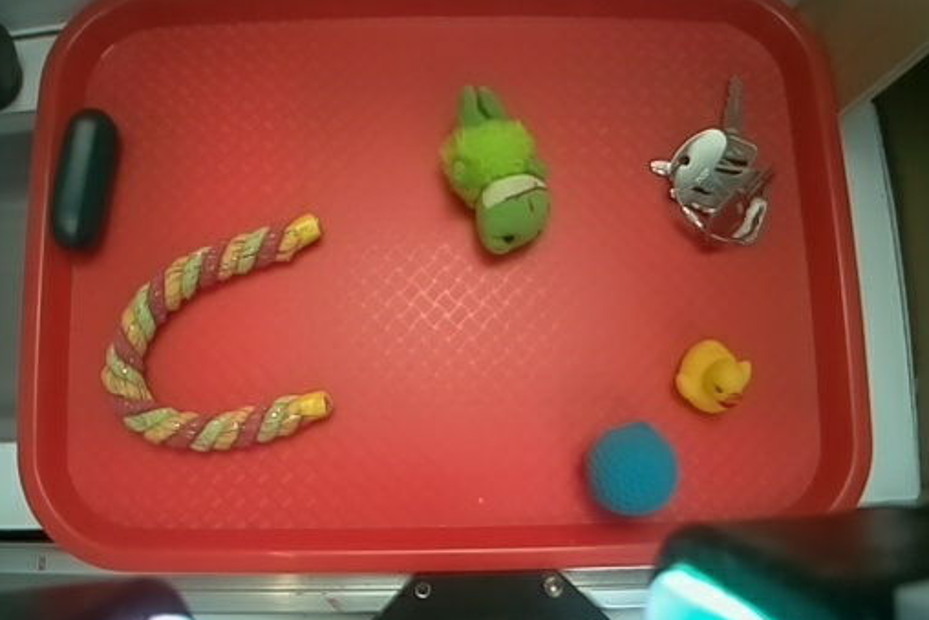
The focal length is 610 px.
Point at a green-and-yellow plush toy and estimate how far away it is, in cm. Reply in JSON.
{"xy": [498, 172], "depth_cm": 27.3}
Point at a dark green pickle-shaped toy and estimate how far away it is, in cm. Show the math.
Pixel: (86, 176)
Edge pixels: (55, 174), (113, 185)
Size in the image = √((113 - 55)² + (185 - 174)²) = 59 px
True size ≈ 2.7 cm
Depth = focal length × true size / size in the image = 610 × 2.7 / 59 = 27.9 cm
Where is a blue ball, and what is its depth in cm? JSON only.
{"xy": [633, 470], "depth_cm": 27.0}
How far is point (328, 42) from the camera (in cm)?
30.8
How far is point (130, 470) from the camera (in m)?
0.289
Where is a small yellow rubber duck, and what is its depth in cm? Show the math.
Pixel: (714, 377)
Edge pixels: (681, 358), (739, 397)
Size in the image = √((739 - 681)² + (397 - 358)²) = 70 px
True size ≈ 3.2 cm
Depth = focal length × true size / size in the image = 610 × 3.2 / 70 = 27.9 cm
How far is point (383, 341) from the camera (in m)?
0.296
